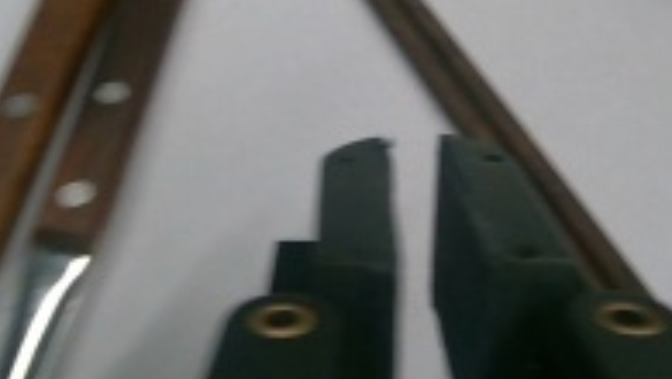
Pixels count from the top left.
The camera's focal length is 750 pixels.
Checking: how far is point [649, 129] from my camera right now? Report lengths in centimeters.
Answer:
About 19.4 cm.
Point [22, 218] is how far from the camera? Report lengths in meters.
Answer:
0.155 m.
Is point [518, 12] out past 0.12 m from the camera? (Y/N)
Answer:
Y.
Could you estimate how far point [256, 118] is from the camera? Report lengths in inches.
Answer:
That's 7.1 in.
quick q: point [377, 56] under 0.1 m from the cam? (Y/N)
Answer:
N.
